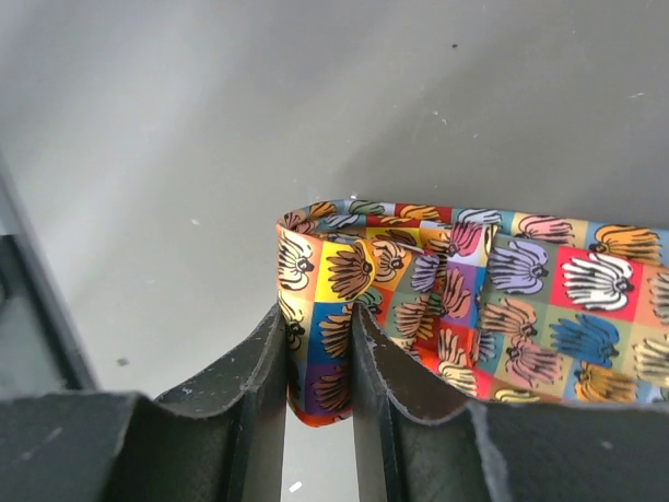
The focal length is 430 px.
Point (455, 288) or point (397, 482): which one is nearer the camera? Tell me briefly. Looking at point (455, 288) and point (397, 482), what sits nearer the lens is point (397, 482).
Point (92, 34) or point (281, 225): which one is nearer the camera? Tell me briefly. Looking at point (92, 34) and point (281, 225), what sits nearer the lens is point (281, 225).
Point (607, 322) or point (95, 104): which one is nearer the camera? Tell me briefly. Looking at point (607, 322) and point (95, 104), what sits nearer the lens is point (607, 322).
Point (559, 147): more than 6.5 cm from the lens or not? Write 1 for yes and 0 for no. 1
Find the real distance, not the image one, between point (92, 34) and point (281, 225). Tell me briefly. The estimated distance from point (281, 225) to point (92, 34) is 22.1 cm.
